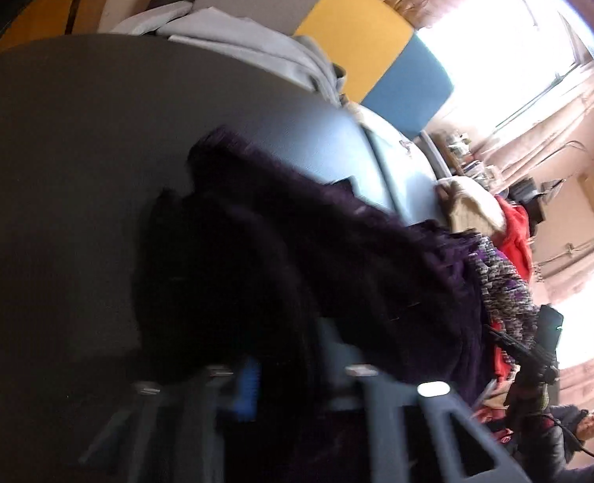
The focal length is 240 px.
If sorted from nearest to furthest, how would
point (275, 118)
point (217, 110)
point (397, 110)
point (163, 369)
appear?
1. point (163, 369)
2. point (217, 110)
3. point (275, 118)
4. point (397, 110)

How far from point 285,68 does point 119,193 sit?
579 mm

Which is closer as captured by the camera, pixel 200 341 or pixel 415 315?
pixel 200 341

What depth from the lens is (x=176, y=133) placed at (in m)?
0.176

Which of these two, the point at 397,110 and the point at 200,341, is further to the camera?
the point at 397,110

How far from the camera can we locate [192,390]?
0.063 metres

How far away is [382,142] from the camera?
443 millimetres

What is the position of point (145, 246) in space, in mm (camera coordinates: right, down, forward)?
(-92, 2, 126)

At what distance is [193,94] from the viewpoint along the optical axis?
0.212 meters

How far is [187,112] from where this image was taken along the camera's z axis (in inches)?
7.67

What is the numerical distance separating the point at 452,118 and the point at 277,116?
4.912 feet

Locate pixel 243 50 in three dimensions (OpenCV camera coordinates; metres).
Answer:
(-0.127, -0.475, 0.451)

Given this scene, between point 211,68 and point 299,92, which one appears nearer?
point 211,68

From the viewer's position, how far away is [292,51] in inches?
21.16

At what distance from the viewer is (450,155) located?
1213 millimetres

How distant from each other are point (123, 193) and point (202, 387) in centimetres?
13.5

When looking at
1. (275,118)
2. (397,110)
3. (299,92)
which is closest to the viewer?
(275,118)

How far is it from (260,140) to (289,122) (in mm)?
72

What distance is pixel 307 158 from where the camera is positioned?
25.9cm

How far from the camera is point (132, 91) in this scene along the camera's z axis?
6.67 inches

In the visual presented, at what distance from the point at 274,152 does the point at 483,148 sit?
1.904 m

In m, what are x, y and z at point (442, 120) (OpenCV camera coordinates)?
(0.914, -0.776, 1.187)

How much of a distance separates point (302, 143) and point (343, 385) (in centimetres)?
25.5
